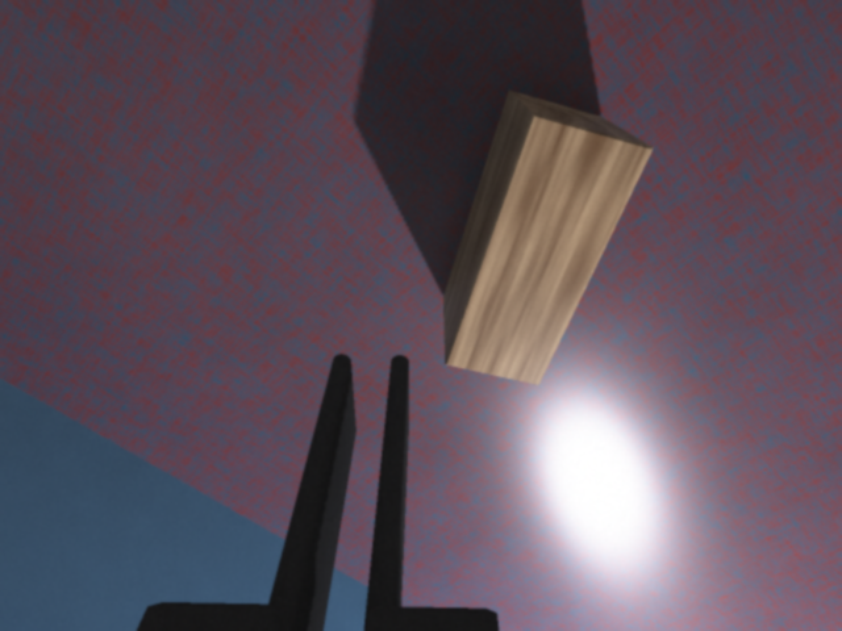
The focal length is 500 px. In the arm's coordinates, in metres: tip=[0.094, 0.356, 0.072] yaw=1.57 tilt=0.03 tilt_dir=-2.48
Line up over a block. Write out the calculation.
Block: pixel (536, 234)
Where the gripper would land: (407, 190)
Error right in the picture: about 0.050 m
Error up in the picture: about 0.003 m
Picture right, in the arm's axes = (cos(yaw), sin(yaw)) = (cos(1.57), sin(1.57)) = (0.001, 1.000)
Picture up, in the arm's axes = (-sin(yaw), cos(yaw)) = (-1.000, 0.001)
Move = error right * picture right + error up * picture up = 0.050 * (0.001, 1.000) + 0.003 * (-1.000, 0.001) = (-0.003, 0.050) m
Goal = tip + move = (0.094, 0.356) + (-0.003, 0.050) = (0.091, 0.406) m
Length of the move = sqrt((-0.003)^2 + 0.050^2) = 0.050 m
Lined up before the move (within 0.02 m)? 0.050 >= 0.02, so no
